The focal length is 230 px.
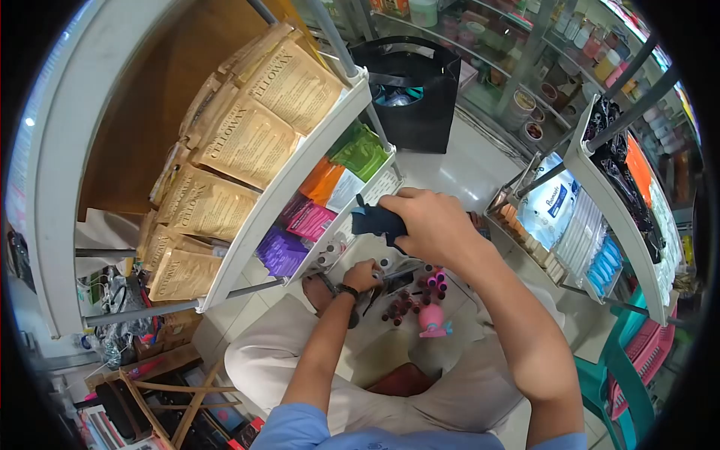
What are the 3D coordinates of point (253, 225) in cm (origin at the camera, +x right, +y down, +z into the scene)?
(-13.2, -0.3, 26.7)

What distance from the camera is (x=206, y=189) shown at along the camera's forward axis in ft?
0.694

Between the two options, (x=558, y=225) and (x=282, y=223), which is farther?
(x=282, y=223)

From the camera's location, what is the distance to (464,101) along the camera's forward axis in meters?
0.707

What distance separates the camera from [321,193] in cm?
43.4

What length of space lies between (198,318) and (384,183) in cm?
120.8

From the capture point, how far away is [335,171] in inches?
16.74

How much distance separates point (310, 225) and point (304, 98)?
0.322 metres

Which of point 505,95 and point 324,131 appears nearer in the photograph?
point 324,131

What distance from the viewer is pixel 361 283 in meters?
0.556

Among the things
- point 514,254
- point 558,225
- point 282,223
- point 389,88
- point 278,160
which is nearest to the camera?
point 278,160

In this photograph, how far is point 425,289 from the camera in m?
0.670

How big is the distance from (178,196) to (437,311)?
0.712 m

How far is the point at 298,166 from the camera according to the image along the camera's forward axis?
255 millimetres

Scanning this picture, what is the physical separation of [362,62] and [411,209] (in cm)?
46.2

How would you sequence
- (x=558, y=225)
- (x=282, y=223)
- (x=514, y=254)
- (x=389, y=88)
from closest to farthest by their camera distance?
(x=558, y=225) → (x=282, y=223) → (x=389, y=88) → (x=514, y=254)

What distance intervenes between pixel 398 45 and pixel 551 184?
82.9cm

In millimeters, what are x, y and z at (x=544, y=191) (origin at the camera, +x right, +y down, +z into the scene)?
(363, -72, 340)

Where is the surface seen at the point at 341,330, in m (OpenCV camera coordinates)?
(-0.036, 0.205, 0.428)

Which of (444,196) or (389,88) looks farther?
(389,88)

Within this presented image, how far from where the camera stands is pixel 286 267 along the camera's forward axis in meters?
0.478

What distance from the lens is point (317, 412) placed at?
0.782 ft

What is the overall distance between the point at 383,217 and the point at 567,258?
1.334ft
